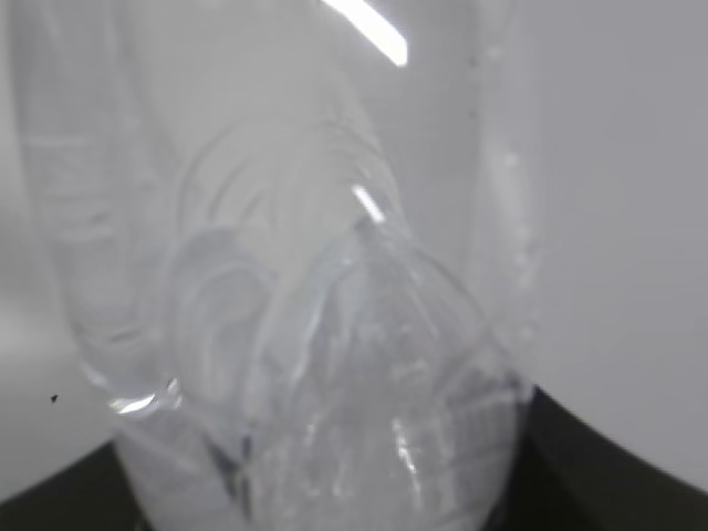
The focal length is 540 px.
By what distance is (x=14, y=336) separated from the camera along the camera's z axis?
0.608 ft

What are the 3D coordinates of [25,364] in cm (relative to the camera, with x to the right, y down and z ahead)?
(-11.3, 4.1, 18.7)

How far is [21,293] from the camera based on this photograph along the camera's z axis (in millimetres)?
189

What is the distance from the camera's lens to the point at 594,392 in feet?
0.91

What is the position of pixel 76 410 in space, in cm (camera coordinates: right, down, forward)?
(-10.3, 6.1, 20.2)

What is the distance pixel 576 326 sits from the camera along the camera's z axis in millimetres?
278

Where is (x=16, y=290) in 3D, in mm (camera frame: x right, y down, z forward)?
(-117, 16, 188)

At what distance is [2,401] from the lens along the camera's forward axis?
17.8 centimetres

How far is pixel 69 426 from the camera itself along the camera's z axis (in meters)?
0.20

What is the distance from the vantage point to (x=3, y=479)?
17.3cm

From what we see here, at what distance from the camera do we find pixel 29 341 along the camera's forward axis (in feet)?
0.62

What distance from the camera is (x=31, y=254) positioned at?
19.5 cm
